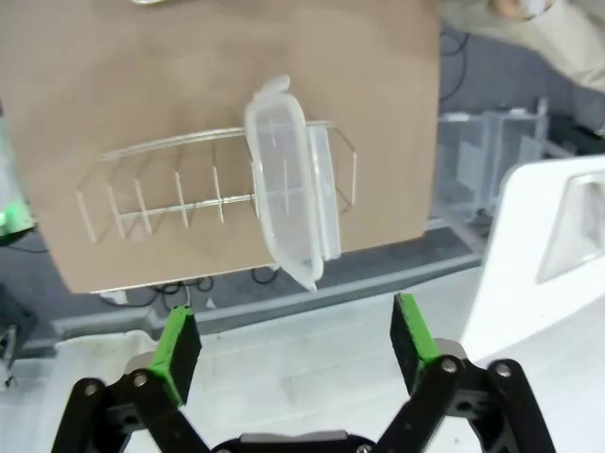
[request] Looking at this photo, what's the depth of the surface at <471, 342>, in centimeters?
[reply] About 78.8 cm from the camera.
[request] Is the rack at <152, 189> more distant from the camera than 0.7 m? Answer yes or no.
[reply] No
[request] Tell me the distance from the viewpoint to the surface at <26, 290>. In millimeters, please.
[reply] 1496 mm or so.
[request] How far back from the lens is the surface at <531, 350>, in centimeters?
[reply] That's 134.6 cm.
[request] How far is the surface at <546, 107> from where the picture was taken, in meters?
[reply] It's about 1.432 m away.
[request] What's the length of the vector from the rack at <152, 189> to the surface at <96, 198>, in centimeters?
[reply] Somewhere around 8.5 cm.
